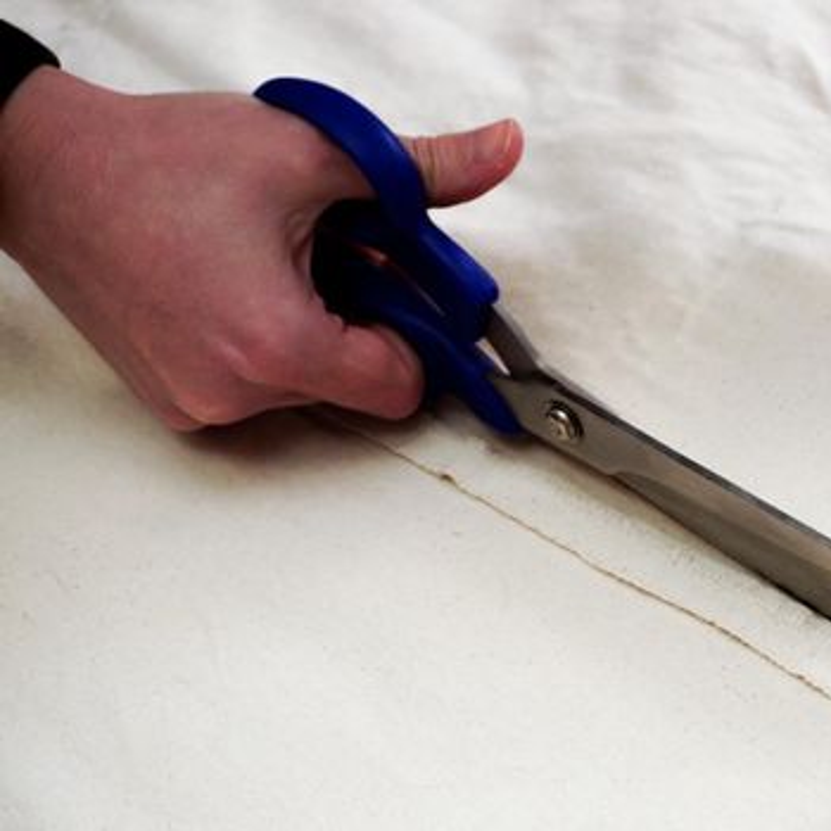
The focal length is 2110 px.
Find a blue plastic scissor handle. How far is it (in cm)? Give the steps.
Location: (407, 245)
Edge pixels: (297, 79), (502, 430)
Span in the image = √((502 − 297)² + (430 − 79)²) = 406 px
Actual span ≈ 11.2 cm
Distance from the camera = focal length × actual span / span in the image = 2110 × 11.2 / 406 = 58.2 cm
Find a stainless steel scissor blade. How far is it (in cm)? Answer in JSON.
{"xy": [711, 502], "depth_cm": 54.4}
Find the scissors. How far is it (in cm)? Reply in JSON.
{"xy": [533, 392], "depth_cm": 57.2}
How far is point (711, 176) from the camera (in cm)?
65.3
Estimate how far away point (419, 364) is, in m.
0.590
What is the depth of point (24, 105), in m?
0.608
